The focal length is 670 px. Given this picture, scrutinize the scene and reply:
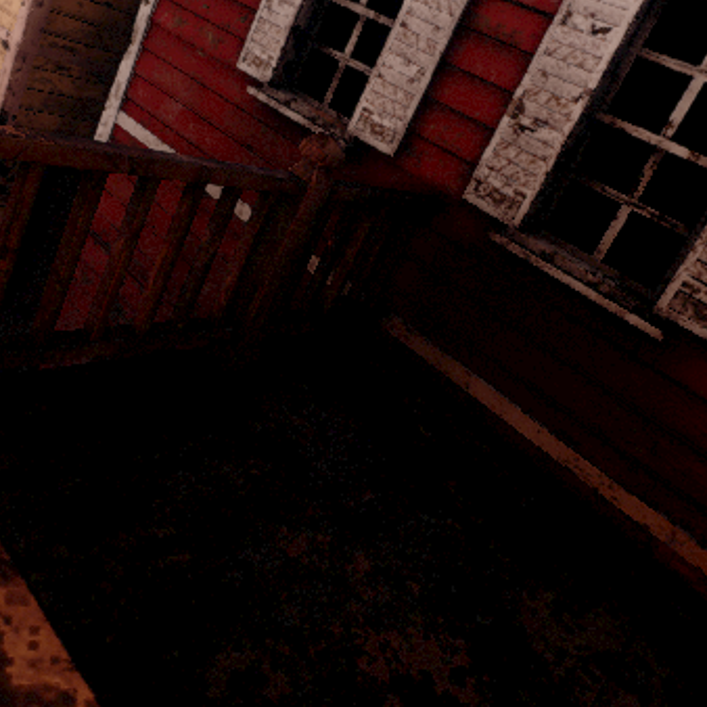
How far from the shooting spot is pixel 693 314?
3018 mm

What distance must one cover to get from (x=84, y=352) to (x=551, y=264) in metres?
2.16

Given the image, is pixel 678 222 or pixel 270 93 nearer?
pixel 678 222

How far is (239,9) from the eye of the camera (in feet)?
14.4

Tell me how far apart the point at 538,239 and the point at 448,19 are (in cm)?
133

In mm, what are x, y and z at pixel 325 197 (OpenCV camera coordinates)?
(-122, -680, 2770)

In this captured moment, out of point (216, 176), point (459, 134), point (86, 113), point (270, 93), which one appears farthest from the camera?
point (86, 113)

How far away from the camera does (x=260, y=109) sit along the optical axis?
14.4ft

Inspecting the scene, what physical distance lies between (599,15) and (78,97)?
5470 millimetres

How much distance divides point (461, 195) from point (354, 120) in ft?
2.74

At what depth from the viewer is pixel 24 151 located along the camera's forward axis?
5.62 feet

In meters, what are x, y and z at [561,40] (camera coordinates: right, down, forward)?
(1.05, -1.58, 3.16)

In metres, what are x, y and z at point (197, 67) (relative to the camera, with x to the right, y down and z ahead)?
(-1.17, -2.15, 4.68)

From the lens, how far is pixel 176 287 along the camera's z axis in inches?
200

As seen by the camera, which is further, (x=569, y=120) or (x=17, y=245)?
(x=569, y=120)

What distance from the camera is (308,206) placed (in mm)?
2722

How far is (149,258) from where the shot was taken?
5191mm

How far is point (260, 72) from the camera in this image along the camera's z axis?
4.28 meters

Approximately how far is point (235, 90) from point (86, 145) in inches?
115

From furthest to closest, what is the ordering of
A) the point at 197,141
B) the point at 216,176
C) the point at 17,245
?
the point at 197,141, the point at 216,176, the point at 17,245

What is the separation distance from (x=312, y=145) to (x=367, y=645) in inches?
69.5

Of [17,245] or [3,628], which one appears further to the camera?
[17,245]

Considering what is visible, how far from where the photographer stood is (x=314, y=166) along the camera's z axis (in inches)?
105
